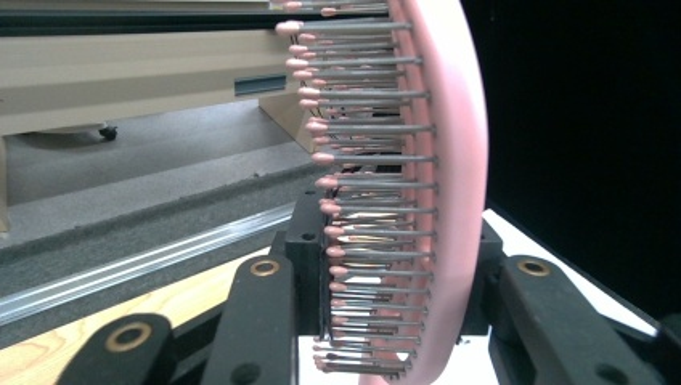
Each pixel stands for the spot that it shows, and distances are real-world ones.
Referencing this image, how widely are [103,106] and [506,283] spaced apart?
1.311m

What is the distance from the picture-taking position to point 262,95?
54.55 inches

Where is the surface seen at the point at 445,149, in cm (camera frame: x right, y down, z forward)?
(2.0, -0.8, 6.6)

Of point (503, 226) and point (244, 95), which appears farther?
point (244, 95)

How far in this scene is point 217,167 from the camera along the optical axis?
151.3cm

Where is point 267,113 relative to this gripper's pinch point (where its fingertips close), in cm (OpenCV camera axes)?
(-42.0, -45.2, 183.0)

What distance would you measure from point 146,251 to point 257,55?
782 millimetres

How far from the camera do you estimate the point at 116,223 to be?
1.199 meters

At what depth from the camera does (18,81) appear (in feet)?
3.063

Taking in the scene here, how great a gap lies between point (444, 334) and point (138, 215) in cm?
137.9

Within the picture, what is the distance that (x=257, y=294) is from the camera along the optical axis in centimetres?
6.6

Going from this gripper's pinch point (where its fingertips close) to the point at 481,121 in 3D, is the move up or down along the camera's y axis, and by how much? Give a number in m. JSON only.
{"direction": "up", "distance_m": 0.021}

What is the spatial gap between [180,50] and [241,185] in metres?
0.551

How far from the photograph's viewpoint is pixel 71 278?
3.344 ft

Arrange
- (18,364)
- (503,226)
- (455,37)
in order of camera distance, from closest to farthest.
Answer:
(455,37)
(18,364)
(503,226)

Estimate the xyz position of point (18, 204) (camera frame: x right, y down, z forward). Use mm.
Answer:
(-1124, 41, 1206)

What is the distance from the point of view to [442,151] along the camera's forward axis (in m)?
0.066

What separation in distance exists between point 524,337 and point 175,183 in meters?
1.509

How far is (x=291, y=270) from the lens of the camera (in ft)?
0.245

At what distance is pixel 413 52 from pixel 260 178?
4.836 feet

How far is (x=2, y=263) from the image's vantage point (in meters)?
1.023

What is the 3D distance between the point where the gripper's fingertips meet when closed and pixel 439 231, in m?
0.044

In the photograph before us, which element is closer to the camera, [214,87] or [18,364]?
[18,364]

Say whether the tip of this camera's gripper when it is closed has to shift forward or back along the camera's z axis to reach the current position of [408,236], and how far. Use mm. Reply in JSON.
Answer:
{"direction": "back", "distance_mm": 37}

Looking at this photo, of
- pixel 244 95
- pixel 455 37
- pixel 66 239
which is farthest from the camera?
pixel 244 95

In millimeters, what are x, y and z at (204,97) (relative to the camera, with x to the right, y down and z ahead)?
(-493, -346, 1256)

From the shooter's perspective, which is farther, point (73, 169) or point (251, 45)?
point (73, 169)
